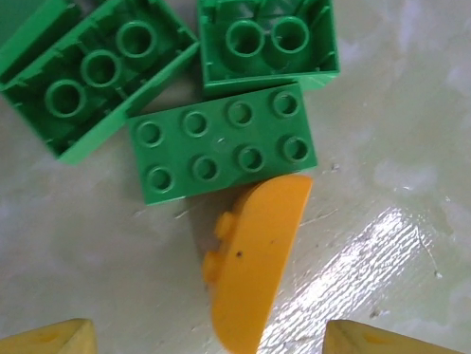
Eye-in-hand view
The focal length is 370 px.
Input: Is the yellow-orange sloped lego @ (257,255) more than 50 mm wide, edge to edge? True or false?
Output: False.
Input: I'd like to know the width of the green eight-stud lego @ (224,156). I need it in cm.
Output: 3.1 cm.
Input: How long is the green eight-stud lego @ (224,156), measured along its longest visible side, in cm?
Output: 6.2 cm.
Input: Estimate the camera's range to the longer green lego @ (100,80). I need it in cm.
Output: 13.4 cm.
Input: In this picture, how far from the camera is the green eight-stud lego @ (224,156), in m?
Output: 0.131 m.
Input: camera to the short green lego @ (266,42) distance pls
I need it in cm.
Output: 13.4 cm.
